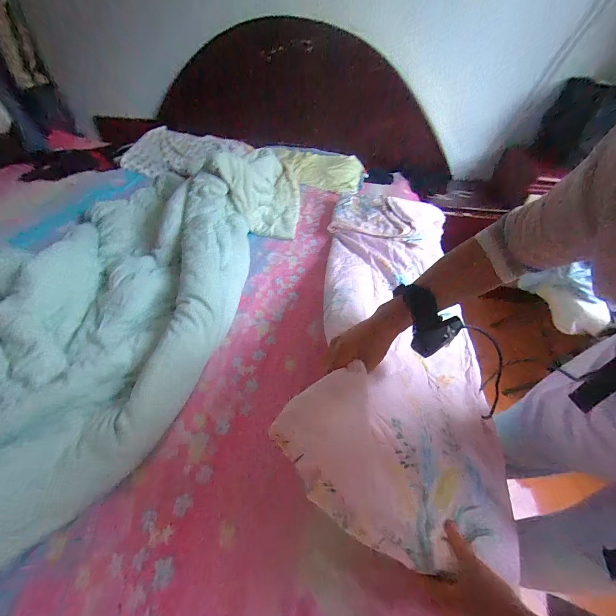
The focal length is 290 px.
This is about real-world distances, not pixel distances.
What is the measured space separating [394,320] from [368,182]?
1274mm

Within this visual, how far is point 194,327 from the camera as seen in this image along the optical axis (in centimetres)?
60.5

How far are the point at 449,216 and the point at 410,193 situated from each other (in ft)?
0.716

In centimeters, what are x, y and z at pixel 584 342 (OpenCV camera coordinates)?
(90.5, 11.2, 93.6)

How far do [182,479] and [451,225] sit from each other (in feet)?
4.704

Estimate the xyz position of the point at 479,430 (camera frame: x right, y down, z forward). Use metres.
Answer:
(0.326, 0.234, 0.545)

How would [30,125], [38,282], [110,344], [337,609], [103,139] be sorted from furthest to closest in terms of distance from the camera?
[103,139] > [30,125] > [38,282] > [110,344] > [337,609]

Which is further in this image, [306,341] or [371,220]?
[371,220]

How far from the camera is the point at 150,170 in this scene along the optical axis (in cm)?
153.3

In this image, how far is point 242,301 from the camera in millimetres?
831

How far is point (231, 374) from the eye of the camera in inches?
26.05

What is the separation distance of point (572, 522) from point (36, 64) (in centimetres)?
281.2

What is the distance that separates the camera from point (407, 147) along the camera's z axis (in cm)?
138.6

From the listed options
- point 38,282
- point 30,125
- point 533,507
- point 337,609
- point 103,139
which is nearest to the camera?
point 337,609

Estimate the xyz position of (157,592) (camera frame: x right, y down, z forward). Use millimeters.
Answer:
(-209, 396, 399)

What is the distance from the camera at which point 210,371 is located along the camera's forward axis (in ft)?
2.152

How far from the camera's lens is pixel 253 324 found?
2.560 feet

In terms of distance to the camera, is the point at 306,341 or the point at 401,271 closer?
the point at 306,341

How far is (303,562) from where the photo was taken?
426 mm

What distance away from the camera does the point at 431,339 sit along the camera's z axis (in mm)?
390

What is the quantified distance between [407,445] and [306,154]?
1510 millimetres

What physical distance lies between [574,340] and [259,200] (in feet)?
4.044

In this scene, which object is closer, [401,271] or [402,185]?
[401,271]
